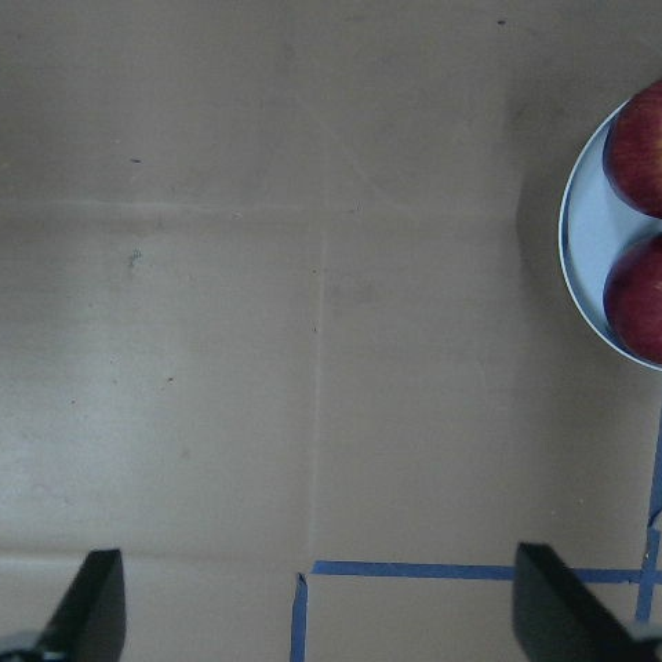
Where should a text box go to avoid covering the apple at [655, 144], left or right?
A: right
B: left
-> B
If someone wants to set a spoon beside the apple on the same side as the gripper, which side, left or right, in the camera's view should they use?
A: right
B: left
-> B
